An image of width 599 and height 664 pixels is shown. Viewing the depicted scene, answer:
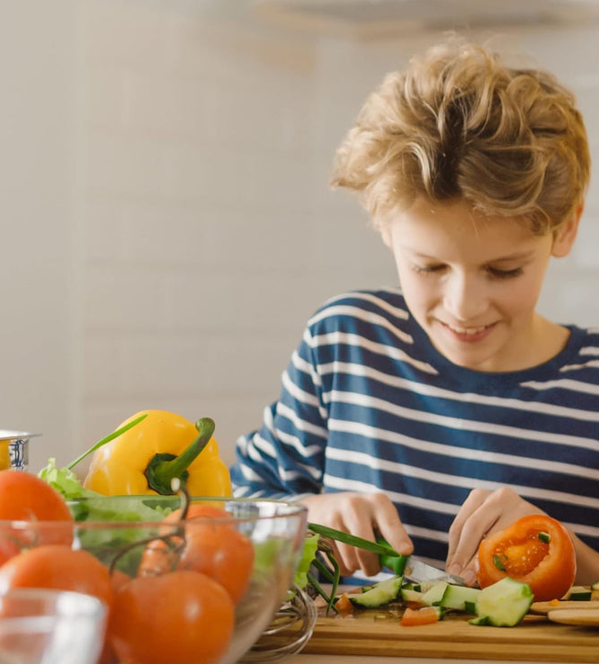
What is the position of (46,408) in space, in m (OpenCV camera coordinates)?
(-0.50, 0.15, 2.15)

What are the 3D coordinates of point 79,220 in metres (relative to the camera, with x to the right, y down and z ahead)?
(-0.44, -0.22, 2.20)

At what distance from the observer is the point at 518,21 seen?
240 centimetres

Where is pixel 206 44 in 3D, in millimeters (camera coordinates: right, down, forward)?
(-203, -627, 2392)

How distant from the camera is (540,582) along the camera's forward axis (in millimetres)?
963

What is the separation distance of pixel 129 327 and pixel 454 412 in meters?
0.93

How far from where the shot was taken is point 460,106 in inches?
54.0

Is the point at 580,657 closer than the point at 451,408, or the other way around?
the point at 580,657

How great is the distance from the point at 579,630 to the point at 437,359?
77cm

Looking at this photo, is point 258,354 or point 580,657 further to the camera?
point 258,354

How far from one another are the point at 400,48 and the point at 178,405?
99 cm

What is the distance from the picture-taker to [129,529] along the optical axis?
61cm

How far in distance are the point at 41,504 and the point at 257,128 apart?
75.6 inches

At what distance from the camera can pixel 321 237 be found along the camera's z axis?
2.63 meters

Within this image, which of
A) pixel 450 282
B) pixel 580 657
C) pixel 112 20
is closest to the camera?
pixel 580 657

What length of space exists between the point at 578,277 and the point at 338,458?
1035mm

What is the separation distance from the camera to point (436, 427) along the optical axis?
5.17ft

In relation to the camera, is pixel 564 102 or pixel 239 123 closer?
pixel 564 102

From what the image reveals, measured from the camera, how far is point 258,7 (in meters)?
2.26

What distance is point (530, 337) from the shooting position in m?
1.57

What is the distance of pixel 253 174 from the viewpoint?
2.50 meters

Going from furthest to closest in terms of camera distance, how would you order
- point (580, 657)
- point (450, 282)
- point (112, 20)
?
point (112, 20)
point (450, 282)
point (580, 657)

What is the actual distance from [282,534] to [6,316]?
5.00 feet
